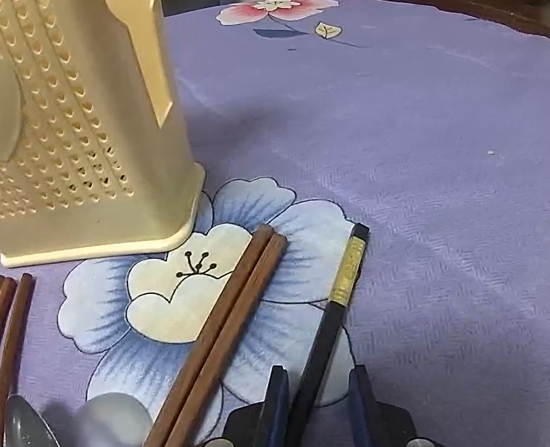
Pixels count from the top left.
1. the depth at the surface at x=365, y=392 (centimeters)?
Its depth is about 9.4 centimetres.
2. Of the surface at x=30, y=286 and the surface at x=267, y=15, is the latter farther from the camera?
Yes.
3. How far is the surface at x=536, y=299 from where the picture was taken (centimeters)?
Approximately 12.5 centimetres.
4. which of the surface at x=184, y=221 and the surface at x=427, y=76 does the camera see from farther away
It's the surface at x=427, y=76.
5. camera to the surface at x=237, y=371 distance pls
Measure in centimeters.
I'd estimate 12.9 centimetres.
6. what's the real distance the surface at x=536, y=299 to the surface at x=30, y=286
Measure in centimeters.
About 24.6 centimetres apart.
